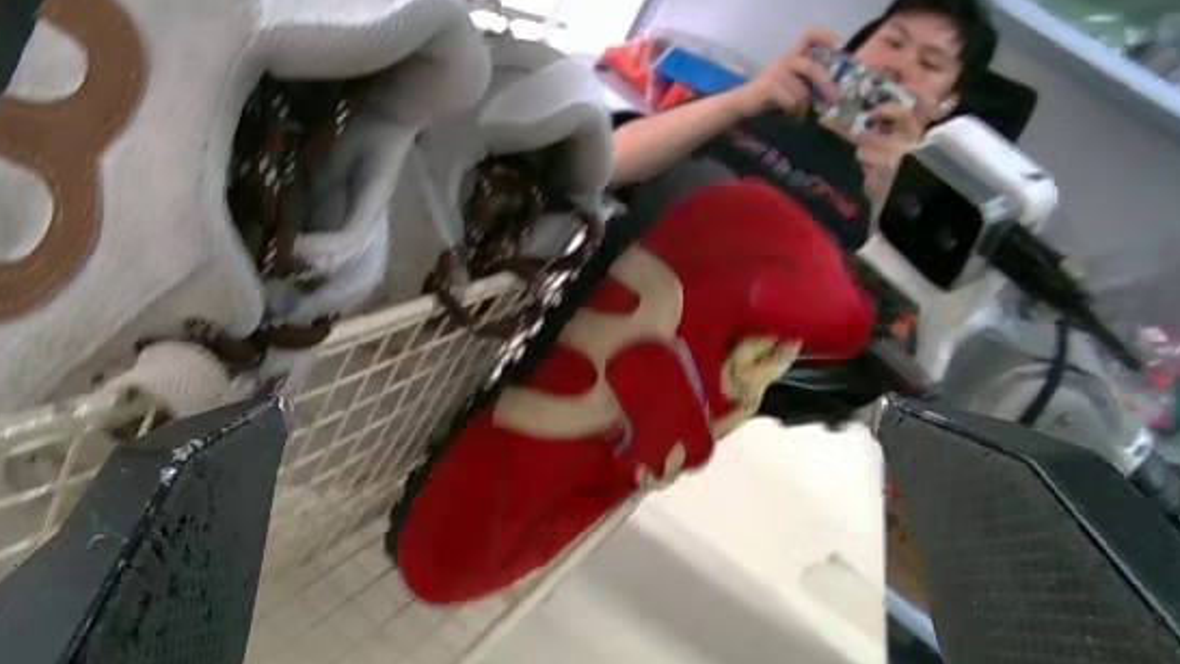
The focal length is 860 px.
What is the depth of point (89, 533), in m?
0.066
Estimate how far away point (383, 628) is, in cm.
30.5
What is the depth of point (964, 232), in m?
0.294
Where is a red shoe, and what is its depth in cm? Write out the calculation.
Pixel: (733, 288)
Endpoints: (392, 548), (826, 237)
Apparent span = √((826 - 392)² + (548 - 237)²) = 534 px
Real span ≈ 16.1 cm
Distance = focal length · real span / apparent span = 860 · 16.1 / 534 = 25.9 cm
